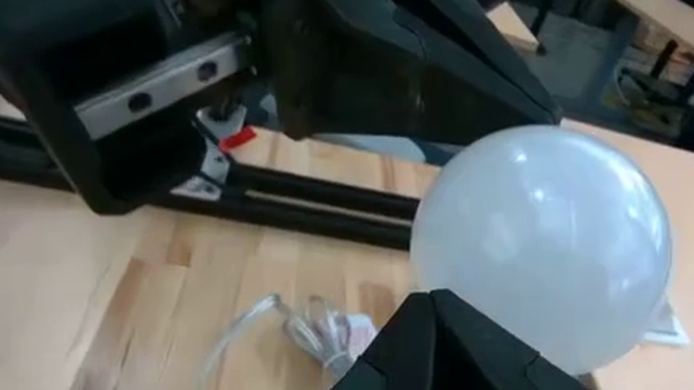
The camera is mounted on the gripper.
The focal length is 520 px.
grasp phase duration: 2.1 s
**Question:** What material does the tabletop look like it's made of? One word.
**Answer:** Wood

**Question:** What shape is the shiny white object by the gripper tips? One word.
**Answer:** Sphere

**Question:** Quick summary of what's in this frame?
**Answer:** Black gripper fingers are next to a glossy white globe above a light wooden table, with a bundled clear cord and a black rail nearby.

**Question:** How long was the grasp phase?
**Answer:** The grasp phase lasted 2.1 s.

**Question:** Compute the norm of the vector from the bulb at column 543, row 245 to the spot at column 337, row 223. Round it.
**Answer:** about 16 inches

